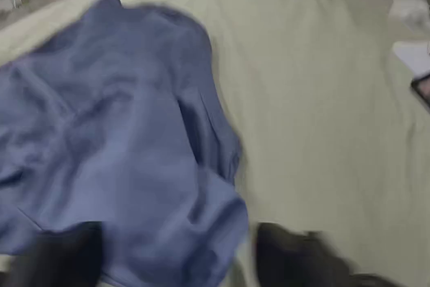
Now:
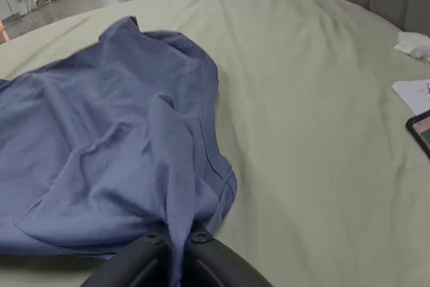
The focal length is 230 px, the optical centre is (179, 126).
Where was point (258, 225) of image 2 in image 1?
[263, 198]
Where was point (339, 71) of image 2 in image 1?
[335, 33]
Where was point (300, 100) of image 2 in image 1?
[297, 63]
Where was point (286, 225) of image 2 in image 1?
[294, 196]
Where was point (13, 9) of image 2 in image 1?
out of view
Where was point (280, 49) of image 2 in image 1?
[272, 14]
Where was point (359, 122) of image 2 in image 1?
[361, 83]
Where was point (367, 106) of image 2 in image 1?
[368, 67]
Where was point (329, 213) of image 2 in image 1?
[340, 180]
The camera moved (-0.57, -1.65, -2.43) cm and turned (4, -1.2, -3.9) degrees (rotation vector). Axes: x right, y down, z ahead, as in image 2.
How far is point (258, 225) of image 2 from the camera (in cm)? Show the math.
In image 1: (263, 198)
Lens distortion: too large to triangulate
Depth ≈ 18.4 cm
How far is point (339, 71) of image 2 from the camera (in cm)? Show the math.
In image 1: (335, 33)
Lens distortion: too large to triangulate
Depth ≈ 32.3 cm
